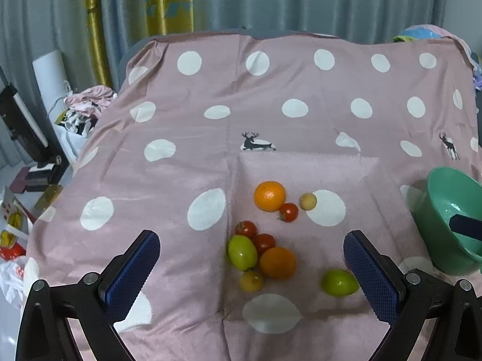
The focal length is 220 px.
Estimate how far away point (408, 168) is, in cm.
39.8
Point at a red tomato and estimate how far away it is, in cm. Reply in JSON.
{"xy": [247, 229], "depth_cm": 27.5}
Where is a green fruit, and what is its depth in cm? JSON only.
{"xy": [340, 283], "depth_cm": 21.1}
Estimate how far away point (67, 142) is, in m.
0.48
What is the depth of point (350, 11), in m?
0.83
